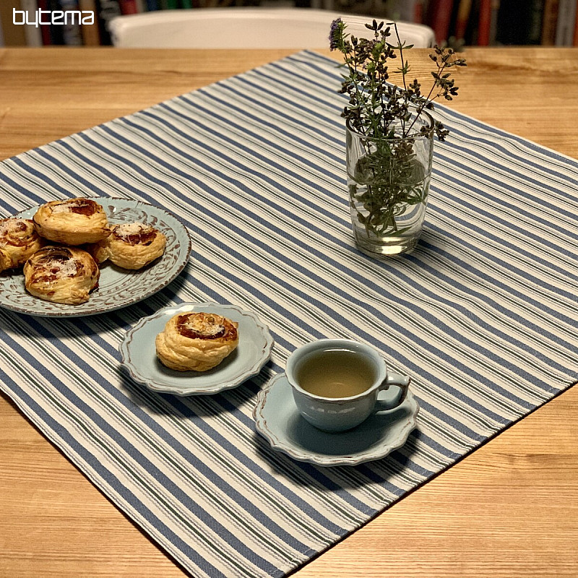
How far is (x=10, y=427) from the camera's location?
86 centimetres

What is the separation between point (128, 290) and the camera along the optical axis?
102cm

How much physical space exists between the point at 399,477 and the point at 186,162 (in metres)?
0.79

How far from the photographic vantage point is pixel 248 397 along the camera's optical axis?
2.87ft

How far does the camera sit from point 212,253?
3.71ft

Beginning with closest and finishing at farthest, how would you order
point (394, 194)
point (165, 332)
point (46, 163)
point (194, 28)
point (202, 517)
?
point (202, 517), point (165, 332), point (394, 194), point (46, 163), point (194, 28)

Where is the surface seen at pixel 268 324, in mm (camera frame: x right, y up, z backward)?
(-26, -44, -990)

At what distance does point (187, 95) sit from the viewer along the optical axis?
5.29ft

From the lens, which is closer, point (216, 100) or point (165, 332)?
point (165, 332)

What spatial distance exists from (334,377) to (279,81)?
3.28 ft

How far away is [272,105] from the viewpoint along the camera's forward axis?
5.12 ft

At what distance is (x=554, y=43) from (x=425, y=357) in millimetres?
2222

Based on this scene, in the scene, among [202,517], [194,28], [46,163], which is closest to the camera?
[202,517]

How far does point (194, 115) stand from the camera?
1.54 m

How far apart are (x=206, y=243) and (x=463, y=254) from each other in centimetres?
37

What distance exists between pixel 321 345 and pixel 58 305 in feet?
1.19

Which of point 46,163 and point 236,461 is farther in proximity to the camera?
point 46,163

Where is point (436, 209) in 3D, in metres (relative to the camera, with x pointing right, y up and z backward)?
(0.23, 0.12, -1.22)

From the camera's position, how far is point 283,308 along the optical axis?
3.34 ft

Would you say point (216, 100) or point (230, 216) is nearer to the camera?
point (230, 216)

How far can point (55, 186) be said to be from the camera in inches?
52.0

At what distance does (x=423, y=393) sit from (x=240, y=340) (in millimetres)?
220

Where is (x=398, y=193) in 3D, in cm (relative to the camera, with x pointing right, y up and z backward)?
(15, 13, -104)
